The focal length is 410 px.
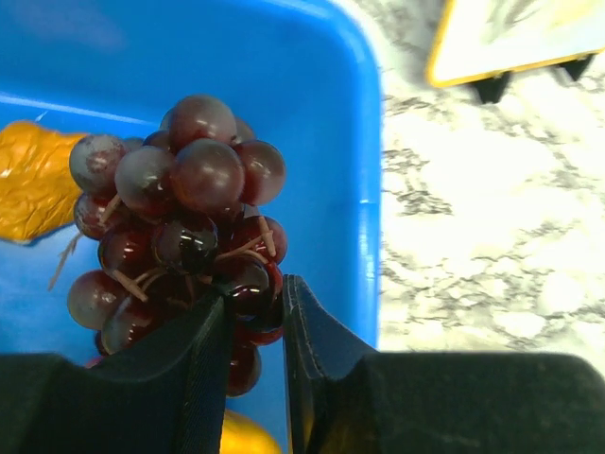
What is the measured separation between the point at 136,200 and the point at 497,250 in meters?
0.390

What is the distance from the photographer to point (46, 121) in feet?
0.802

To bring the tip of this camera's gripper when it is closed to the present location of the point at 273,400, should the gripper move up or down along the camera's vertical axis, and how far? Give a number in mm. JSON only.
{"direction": "down", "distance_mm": 79}

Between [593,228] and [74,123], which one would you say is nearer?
[74,123]

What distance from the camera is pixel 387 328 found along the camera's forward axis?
350 mm

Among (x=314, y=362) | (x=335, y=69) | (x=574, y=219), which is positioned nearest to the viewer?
(x=314, y=362)

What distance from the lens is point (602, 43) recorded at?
47.6 centimetres

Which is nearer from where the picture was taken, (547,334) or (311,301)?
(311,301)

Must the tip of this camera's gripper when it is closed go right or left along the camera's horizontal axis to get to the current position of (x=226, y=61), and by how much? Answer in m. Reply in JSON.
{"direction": "left", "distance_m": 0.026}

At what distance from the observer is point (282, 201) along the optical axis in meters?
0.251

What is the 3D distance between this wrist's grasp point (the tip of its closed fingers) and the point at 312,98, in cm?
12.2

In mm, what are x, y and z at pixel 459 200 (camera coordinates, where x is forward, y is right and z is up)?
(402, 150, 26)

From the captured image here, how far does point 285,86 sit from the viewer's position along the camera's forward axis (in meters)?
0.237

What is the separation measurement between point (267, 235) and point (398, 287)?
0.252 meters

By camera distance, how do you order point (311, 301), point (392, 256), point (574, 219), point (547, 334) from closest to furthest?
point (311, 301) → point (392, 256) → point (547, 334) → point (574, 219)

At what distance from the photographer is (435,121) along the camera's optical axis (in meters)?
0.397

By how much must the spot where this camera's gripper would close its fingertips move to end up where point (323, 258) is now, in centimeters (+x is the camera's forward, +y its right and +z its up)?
(6.2, 2.7, 0.4)

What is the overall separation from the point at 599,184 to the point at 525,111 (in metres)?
0.145

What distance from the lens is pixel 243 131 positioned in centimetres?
13.7

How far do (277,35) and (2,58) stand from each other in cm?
15.2

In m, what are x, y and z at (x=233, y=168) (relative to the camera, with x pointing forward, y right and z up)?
(0.114, -0.020, 0.016)

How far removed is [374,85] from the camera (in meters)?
0.206

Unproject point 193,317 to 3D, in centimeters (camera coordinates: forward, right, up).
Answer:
(9.8, -2.7, -2.2)

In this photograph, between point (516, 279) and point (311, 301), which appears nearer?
point (311, 301)

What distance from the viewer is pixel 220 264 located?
0.122 meters

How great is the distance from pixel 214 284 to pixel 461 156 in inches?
13.68

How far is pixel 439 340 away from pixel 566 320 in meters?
0.184
